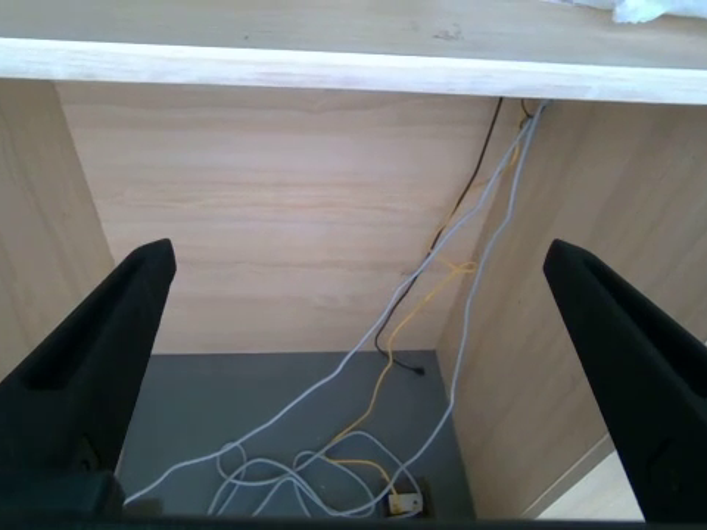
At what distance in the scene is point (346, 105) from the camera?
75.9cm

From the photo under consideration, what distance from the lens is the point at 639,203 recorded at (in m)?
0.581

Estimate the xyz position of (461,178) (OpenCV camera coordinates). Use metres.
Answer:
(0.190, -0.150, 0.872)

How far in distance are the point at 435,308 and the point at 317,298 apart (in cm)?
27.4

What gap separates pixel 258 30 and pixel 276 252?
718 mm

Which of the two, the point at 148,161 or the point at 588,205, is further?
the point at 148,161

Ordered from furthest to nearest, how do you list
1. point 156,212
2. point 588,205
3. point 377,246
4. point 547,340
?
1. point 377,246
2. point 156,212
3. point 547,340
4. point 588,205

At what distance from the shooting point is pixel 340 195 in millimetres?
875

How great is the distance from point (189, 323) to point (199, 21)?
91.4 cm

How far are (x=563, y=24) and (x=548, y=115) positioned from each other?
0.505 metres

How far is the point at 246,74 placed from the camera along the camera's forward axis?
0.251 meters

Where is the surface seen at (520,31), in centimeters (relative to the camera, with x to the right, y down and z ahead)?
(9.0, -12.6, 27.1)

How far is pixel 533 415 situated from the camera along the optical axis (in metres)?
0.799

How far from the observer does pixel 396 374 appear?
116.9 centimetres

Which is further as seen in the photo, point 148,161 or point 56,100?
point 148,161

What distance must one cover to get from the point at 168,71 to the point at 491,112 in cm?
63.8

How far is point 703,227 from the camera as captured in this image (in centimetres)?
50.0

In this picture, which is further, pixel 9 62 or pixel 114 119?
pixel 114 119

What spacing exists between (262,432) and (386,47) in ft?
3.136

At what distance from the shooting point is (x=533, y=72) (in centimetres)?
26.6

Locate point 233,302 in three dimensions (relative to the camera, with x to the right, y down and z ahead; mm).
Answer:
(-263, 85, 1048)

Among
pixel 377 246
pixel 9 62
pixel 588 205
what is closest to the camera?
pixel 9 62

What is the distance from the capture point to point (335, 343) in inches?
46.90
